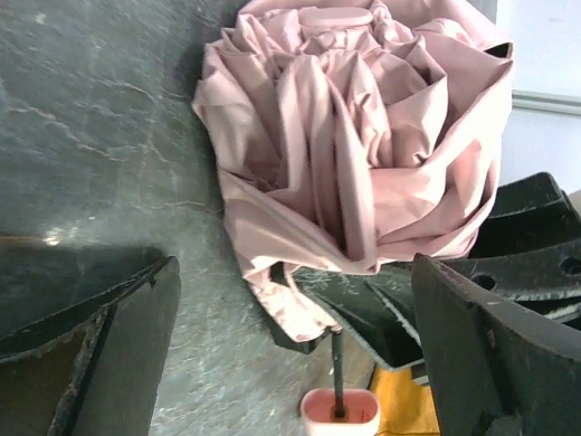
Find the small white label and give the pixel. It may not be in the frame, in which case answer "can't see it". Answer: can't see it
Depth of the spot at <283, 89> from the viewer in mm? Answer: The spot at <283, 89> sits about 120 mm away.
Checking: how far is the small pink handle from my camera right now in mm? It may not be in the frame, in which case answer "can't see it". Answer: Roughly 297 mm.
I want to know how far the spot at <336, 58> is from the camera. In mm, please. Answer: The camera is 123 mm from the spot at <336, 58>.
